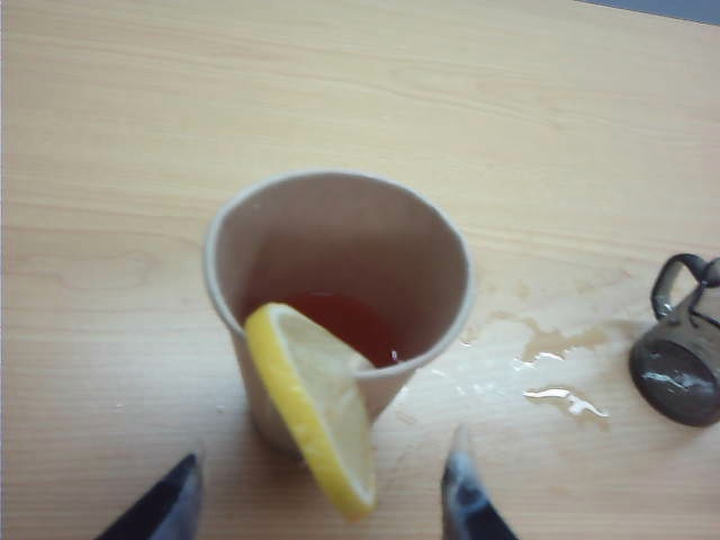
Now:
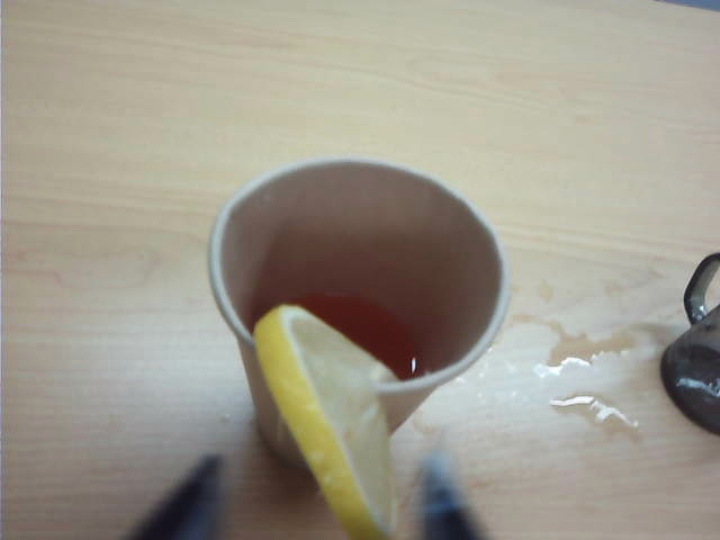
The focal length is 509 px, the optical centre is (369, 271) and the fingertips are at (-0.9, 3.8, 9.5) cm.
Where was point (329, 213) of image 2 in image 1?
[313, 220]
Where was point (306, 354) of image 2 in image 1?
[291, 344]
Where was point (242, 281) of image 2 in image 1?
[234, 283]
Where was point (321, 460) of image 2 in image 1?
[303, 432]
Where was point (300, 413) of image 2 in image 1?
[286, 393]
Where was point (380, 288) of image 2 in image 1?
[362, 288]
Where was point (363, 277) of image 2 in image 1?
[346, 278]
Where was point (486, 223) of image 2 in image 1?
[457, 228]
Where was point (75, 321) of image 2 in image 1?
[77, 320]
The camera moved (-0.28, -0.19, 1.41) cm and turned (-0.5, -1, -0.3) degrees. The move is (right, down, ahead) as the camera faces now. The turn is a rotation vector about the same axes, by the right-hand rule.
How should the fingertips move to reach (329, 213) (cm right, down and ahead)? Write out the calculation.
In image 1: (313, 220)
Lens distortion: small
Corrected for the turn = (313, 220) rotated by (0.5, 1, 0.3) degrees = (322, 215)
Disparity in x = 322 - 329 = -7 px, too small to triangulate
Depth by eye ≈ 15.9 cm
Right of the camera = (x - centre x) × depth / focal length = (329 - 369) × 15.9 / 509 = -1.2 cm
Down from the camera = (y - centre y) × depth / focal length = (213 - 271) × 15.9 / 509 = -1.8 cm
From the fingertips = (right, down, depth) - fingertips = (-1.2, -1.8, 15.9) - (-0.9, 3.8, 9.5) = (-0.3, -5.6, 6.4) cm
Would the fingertips close on that exact spot? no
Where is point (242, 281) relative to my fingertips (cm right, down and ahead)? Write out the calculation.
In image 1: (234, 283)
Lens distortion: small
Corrected for the turn = (234, 283) rotated by (0.5, 1, 0.3) degrees = (243, 278)
Disparity in y = 278 - 281 = -3 px, too small to triangulate
Depth by eye ≈ 14.6 cm
Right of the camera = (x - centre x) × depth / focal length = (242 - 369) × 14.6 / 509 = -3.6 cm
Down from the camera = (y - centre y) × depth / focal length = (281 - 271) × 14.6 / 509 = 0.3 cm
From the fingertips = (right, down, depth) - fingertips = (-3.6, 0.3, 14.6) - (-0.9, 3.8, 9.5) = (-2.7, -3.5, 5.1) cm
Would the fingertips close on that exact spot? no
